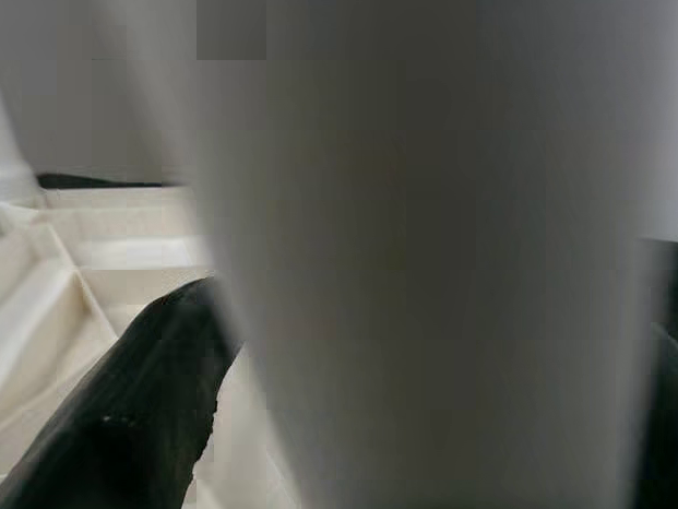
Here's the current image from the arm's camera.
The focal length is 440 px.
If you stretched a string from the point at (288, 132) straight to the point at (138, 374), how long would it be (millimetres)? 41 millimetres
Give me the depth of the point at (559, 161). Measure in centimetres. 4.9 centimetres
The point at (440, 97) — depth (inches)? 1.7 inches
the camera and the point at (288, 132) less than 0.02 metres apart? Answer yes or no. No
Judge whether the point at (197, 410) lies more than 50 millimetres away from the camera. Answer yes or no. Yes
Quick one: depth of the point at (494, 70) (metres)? 0.044 metres
